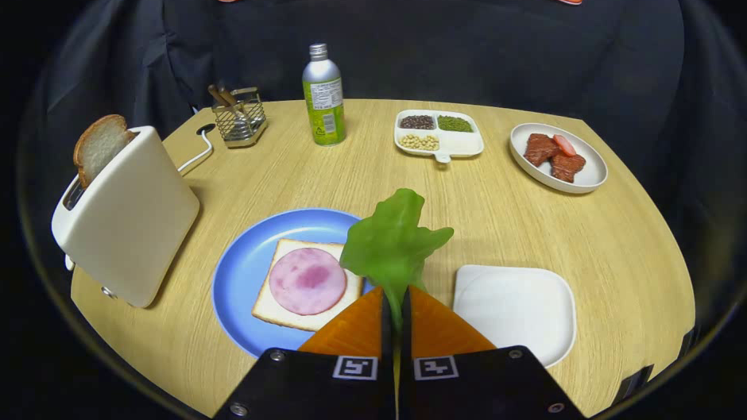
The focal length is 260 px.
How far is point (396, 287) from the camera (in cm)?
13.6
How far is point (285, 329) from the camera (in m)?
0.181
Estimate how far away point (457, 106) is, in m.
0.617
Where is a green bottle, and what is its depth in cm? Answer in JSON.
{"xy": [322, 75], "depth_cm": 35.8}
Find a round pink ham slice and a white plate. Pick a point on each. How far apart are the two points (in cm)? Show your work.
Round pink ham slice: pixel (307, 282), depth ≈ 21.5 cm
White plate: pixel (459, 143), depth ≈ 44.4 cm
Difference across the image ≈ 26.7 cm
Depth difference = 44.4 − 21.5 = 22.9 cm
Straight-line distance = √(difference across the image² + depth difference²) = √(26.7² + 22.9²) = 35.2 cm
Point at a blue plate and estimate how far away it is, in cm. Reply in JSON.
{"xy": [315, 225], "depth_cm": 28.5}
